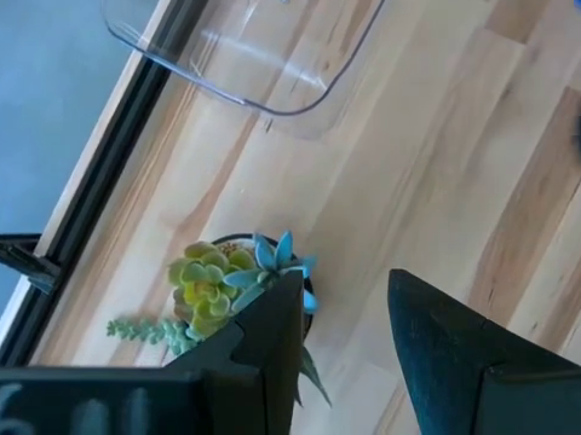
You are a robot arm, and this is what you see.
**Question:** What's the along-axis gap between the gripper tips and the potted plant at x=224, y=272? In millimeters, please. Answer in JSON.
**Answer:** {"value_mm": 142}

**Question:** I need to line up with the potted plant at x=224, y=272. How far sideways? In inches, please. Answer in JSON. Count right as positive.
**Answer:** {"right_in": -2.8}

